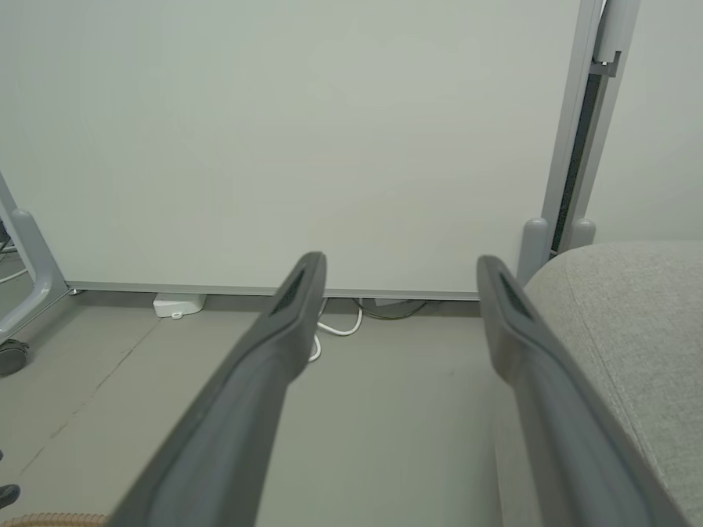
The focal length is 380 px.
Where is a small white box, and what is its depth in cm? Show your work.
Location: (173, 305)
Endpoints: (153, 305), (202, 306)
Size in pixels = √((202 − 153)² + (306 − 305)²) = 49 px
Physical size ≈ 9.5 cm
Distance = focal length × physical size ÷ size in pixels = 380 × 9.5 ÷ 49 = 73.7 cm
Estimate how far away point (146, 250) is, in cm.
72.0
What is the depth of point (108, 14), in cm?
51.6
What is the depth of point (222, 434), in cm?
6.0
